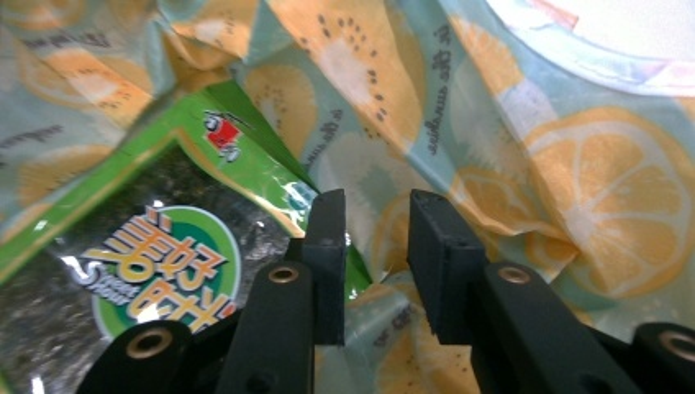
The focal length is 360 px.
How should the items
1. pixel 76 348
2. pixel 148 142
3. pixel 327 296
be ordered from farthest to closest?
pixel 148 142, pixel 76 348, pixel 327 296

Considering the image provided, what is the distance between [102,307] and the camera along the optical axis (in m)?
0.118

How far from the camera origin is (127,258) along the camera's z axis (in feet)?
0.406

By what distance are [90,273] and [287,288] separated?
0.100 meters

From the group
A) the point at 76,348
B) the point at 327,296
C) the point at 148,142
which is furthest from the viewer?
the point at 148,142

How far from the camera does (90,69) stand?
14.3 centimetres

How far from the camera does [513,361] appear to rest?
48mm

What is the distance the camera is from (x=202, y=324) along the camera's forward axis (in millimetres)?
115

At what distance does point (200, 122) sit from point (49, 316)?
83 millimetres

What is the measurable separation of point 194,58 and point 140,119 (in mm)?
32

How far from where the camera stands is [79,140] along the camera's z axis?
0.448 feet

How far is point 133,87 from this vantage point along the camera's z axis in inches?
5.59

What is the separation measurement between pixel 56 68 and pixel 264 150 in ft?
0.300

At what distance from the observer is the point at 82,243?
4.93 inches

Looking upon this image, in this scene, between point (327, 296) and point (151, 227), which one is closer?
point (327, 296)

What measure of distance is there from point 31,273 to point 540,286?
0.509ft

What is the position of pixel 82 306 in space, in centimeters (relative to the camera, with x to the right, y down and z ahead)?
(-8.9, 3.7, 11.9)

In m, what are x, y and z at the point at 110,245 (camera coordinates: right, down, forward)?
(-0.083, 0.017, 0.125)

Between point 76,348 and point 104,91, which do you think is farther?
point 104,91

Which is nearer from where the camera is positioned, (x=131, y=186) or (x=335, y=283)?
(x=335, y=283)

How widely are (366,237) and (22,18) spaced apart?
0.516 feet

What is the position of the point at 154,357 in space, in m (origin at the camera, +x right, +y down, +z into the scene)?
(-0.028, 0.023, 0.051)

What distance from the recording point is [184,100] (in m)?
0.141
